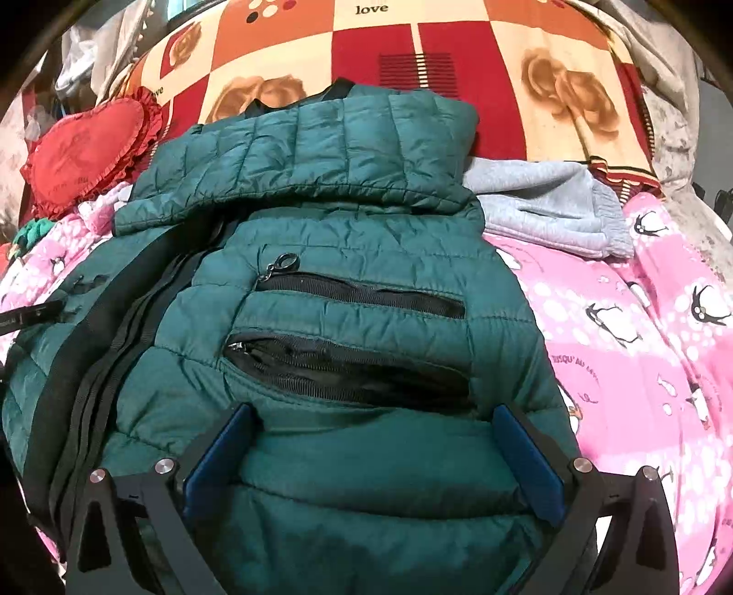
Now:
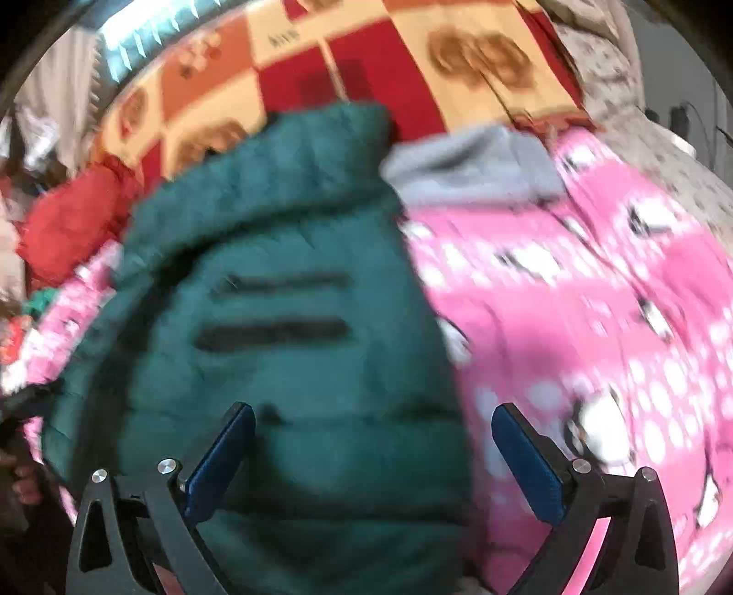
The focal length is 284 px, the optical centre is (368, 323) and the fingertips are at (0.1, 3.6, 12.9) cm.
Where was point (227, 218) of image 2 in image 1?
[275, 181]
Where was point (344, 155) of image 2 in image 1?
[434, 149]
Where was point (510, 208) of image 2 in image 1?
[582, 256]
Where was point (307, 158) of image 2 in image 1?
[389, 139]
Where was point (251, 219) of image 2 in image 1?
[308, 190]
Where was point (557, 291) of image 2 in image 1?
[636, 361]
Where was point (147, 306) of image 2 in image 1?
[161, 262]
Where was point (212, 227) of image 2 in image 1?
[255, 188]
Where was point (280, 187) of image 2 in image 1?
[351, 163]
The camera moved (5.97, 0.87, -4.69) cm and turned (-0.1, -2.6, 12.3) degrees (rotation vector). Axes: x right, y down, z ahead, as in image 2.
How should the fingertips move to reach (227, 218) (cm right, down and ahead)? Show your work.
Same point in image 1: (275, 181)
Lens distortion: too large to triangulate
Depth by eye: about 25.5 cm
Right of the camera: about -14.8 cm
Down from the camera: about -11.0 cm
From the fingertips = (right, down, depth) - fingertips = (-14.8, -11.0, 25.5) - (0.1, 3.6, 12.9) = (-14.9, -14.6, 12.6) cm
Would closing now pinch that exact spot? no
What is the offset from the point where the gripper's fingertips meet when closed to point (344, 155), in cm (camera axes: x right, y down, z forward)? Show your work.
Same point in image 1: (434, 149)
Lens distortion: too large to triangulate
Depth by eye: about 26.5 cm
Right of the camera: about -2.6 cm
Down from the camera: about -18.1 cm
From the fingertips = (right, down, depth) - fingertips = (-2.6, -18.1, 26.5) - (0.1, 3.6, 12.9) = (-2.7, -21.7, 13.6) cm
Would closing now pinch that exact spot? no
